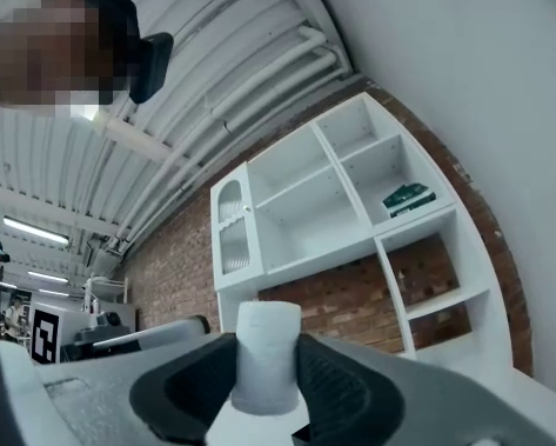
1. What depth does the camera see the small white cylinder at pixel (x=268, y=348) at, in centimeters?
That's 8.9 centimeters.
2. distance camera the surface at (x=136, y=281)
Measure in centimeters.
Approximately 215.5 centimeters.
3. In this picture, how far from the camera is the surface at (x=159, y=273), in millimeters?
1819 millimeters.
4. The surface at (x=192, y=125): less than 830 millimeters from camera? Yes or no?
no
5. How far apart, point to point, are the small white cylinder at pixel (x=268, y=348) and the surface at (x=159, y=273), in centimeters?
Estimated: 229.2 centimeters.
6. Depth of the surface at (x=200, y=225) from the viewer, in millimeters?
I'd estimate 1646 millimeters.
